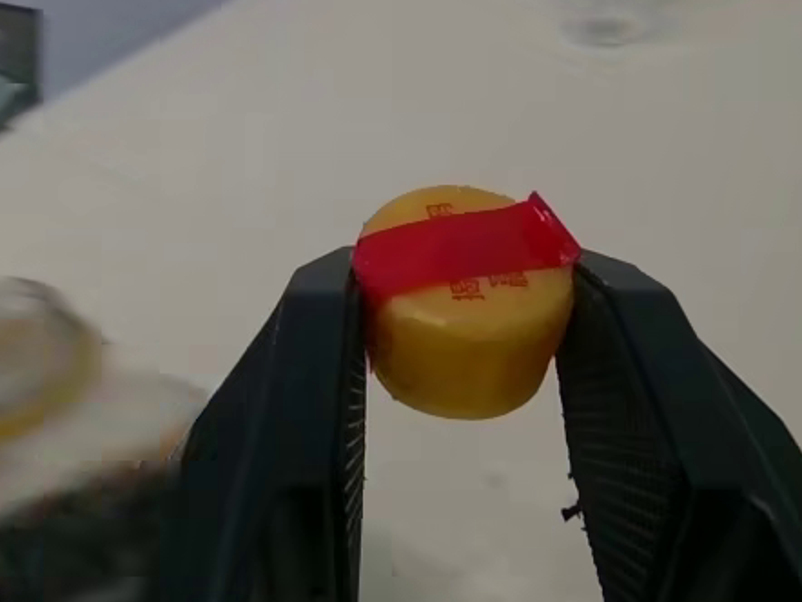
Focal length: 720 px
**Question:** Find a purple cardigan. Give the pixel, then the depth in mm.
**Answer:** I can't spot any purple cardigan.

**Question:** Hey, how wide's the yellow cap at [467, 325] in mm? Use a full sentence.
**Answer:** The yellow cap at [467, 325] has a width of 24 millimetres.

